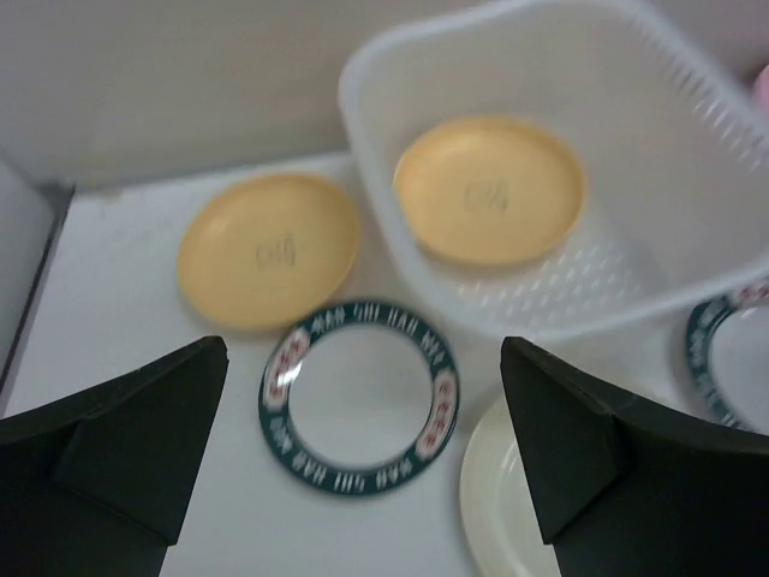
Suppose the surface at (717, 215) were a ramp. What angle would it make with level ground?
~77 degrees
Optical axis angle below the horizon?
~59 degrees
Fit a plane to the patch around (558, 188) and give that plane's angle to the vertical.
~70 degrees
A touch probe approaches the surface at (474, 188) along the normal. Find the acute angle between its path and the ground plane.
~84 degrees
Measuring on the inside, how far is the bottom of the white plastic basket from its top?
~14.5 cm
